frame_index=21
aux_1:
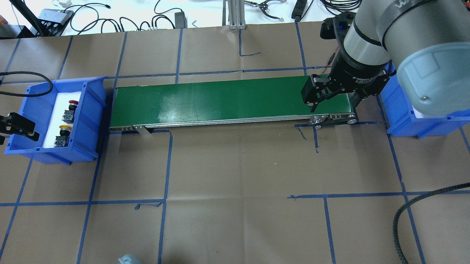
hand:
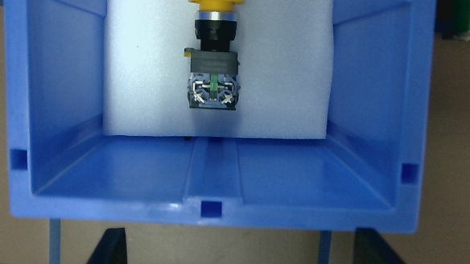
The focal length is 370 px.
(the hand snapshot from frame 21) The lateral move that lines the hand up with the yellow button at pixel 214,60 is 1.3 centimetres to the left.
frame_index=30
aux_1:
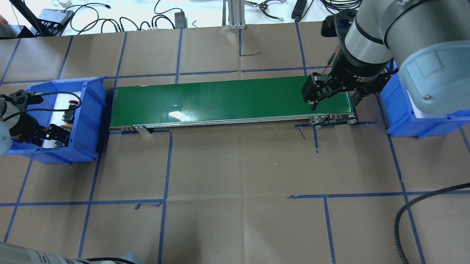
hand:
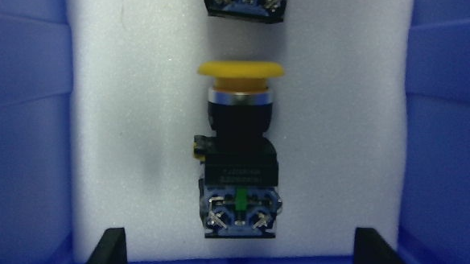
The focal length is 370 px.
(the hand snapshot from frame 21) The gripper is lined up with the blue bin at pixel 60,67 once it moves 10.1 centimetres to the left and 7.0 centimetres up.
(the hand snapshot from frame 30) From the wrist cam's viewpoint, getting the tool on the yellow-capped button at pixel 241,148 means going up.
